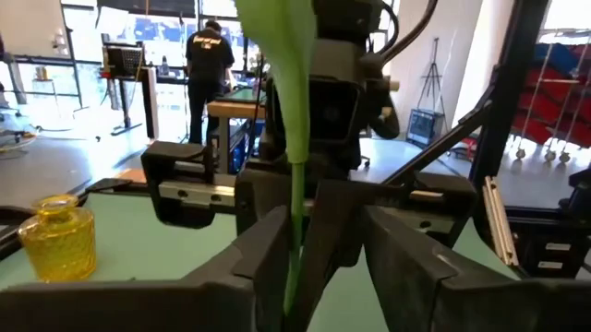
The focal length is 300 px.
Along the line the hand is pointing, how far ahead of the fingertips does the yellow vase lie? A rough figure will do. 197 millimetres.
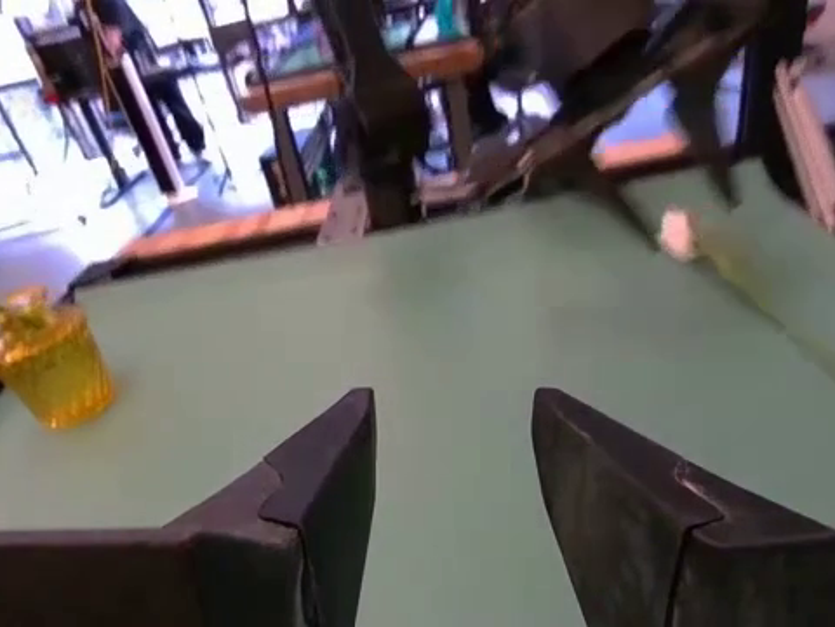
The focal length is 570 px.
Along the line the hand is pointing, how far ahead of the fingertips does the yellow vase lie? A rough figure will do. 272 millimetres.
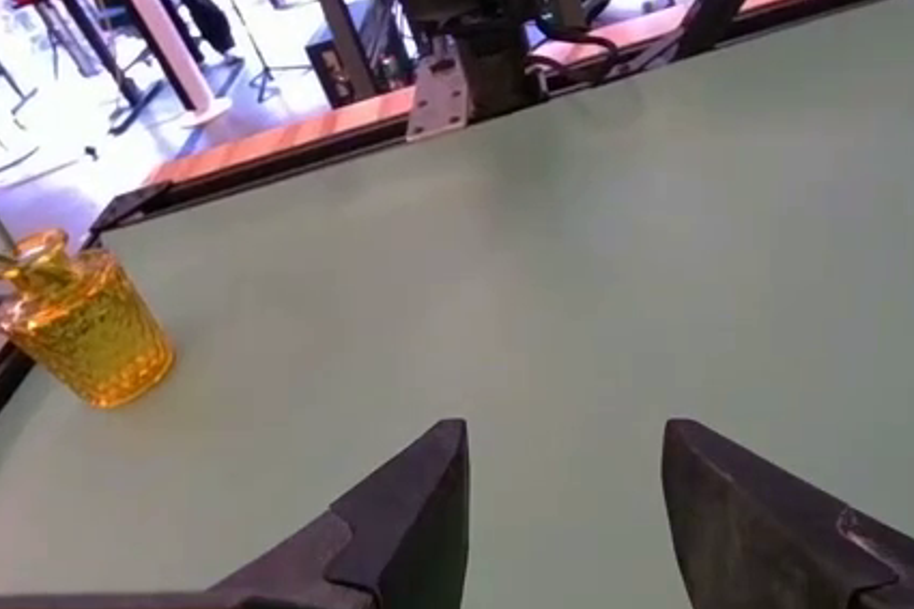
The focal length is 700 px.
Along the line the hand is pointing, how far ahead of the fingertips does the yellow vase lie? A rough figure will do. 266 millimetres.
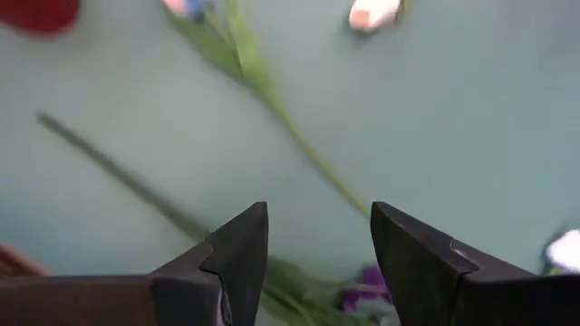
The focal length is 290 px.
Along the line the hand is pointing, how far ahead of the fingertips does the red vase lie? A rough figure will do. 102 millimetres.
